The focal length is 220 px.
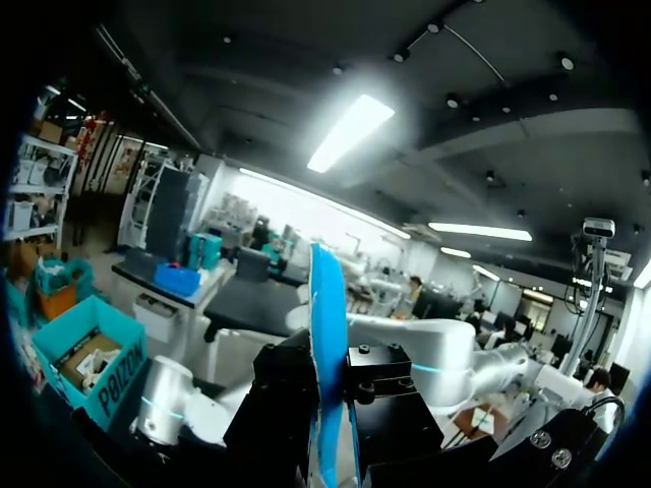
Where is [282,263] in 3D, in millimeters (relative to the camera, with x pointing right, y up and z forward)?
(-362, -83, 1444)

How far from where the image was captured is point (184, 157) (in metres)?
4.753

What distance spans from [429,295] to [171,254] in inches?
99.73

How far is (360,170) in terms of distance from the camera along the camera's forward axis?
4.729 m

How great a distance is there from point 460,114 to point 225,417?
9.946 ft

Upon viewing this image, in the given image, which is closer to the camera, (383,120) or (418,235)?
(383,120)

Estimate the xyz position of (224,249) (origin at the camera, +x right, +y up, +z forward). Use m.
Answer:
(-3.380, 0.065, 5.954)

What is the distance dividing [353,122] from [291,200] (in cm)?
495.1

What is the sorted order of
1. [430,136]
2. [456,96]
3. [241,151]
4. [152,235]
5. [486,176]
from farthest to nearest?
[241,151] > [486,176] > [430,136] > [456,96] > [152,235]

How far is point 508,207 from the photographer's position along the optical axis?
352.9cm

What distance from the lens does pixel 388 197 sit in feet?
20.985

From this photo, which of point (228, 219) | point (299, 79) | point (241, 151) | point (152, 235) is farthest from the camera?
point (228, 219)

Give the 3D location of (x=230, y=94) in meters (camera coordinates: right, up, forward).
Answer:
(-1.997, 3.011, 2.908)

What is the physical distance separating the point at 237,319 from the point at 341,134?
1994mm

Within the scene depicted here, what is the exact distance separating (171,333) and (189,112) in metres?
4.166

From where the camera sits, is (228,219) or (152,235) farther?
(228,219)

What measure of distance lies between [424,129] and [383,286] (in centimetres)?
232.2

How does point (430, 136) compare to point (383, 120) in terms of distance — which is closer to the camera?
point (383, 120)

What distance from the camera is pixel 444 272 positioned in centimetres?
628.6

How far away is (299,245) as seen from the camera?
137.9cm

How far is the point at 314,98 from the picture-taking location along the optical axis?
7.556 feet

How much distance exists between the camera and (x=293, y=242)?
4.634 ft

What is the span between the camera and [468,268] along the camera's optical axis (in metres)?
6.339
